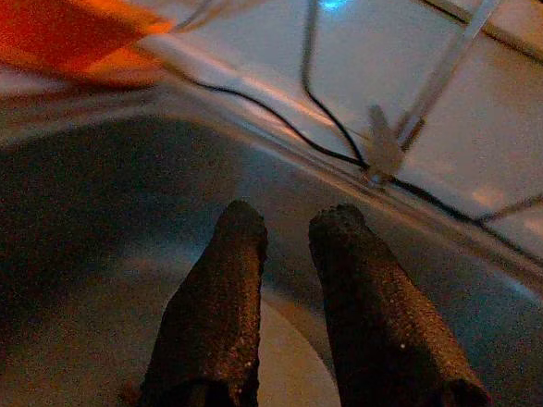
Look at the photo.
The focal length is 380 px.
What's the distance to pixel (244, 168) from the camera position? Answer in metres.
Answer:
~0.375m
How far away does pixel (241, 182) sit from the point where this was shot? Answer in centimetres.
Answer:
~37.9cm
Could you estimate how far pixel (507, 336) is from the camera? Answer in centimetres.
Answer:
~35.8cm
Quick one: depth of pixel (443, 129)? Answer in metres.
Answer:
~0.435m
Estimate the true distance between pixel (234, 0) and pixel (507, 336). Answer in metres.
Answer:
~0.455m
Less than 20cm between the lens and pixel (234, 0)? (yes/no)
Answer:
No
